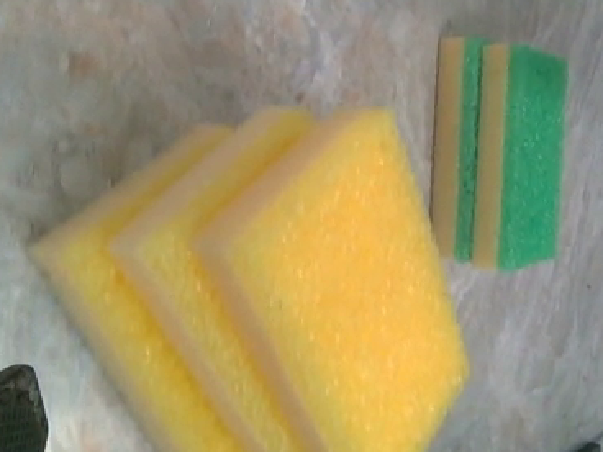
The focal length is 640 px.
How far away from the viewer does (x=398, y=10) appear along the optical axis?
0.964ft

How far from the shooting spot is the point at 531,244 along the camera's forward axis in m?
0.334

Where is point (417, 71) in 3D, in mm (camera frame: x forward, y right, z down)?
(311, 57, -77)

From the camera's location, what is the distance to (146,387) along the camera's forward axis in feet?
0.646

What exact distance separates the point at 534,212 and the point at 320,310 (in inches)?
7.92

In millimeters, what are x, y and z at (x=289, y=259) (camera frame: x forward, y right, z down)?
(162, -3, 8)

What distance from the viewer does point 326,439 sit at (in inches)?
7.36

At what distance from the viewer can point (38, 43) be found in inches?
6.80

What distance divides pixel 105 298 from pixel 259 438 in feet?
0.204

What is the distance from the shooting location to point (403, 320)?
0.662ft

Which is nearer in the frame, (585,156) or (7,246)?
(7,246)

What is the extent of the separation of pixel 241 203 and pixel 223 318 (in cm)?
3.0

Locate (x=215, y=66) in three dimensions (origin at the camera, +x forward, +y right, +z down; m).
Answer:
(0.218, -0.029, -0.054)

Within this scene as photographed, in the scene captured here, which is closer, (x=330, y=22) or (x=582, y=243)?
(x=330, y=22)

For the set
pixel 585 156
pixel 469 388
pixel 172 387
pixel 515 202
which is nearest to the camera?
pixel 172 387

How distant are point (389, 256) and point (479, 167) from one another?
0.147 m

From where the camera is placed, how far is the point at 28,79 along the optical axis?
172mm

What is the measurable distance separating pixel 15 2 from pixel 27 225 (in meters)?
0.059

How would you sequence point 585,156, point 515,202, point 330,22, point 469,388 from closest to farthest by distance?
point 330,22 → point 515,202 → point 469,388 → point 585,156

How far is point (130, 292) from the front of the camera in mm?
177

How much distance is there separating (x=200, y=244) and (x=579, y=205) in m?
0.436

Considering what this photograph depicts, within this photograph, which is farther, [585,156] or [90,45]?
[585,156]

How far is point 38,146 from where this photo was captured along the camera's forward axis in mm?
177
